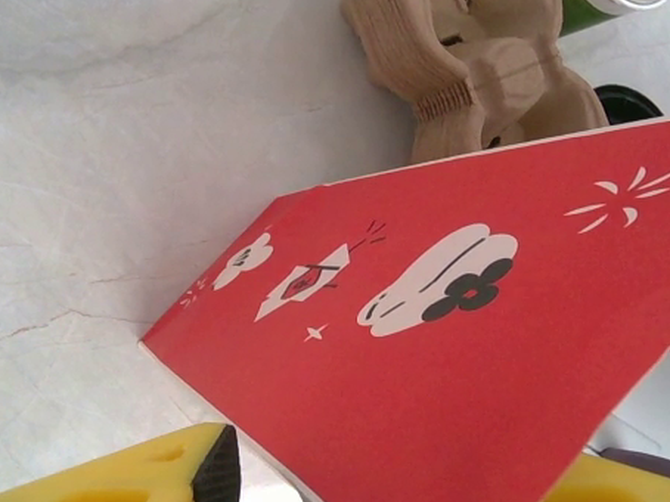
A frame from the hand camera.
<question>When the gripper slides sideways to push the carrier, which side of the gripper leads, right or left, from the camera's view?</question>
<answer>right</answer>
<question>Of the left or right border of the picture, which does the carrier sit nearer to?</question>
<answer>right</answer>
<question>A hand reaching in from which edge of the photo is less likely to knock the red bag @ column 493, row 381, right or left?</question>
<answer>left</answer>
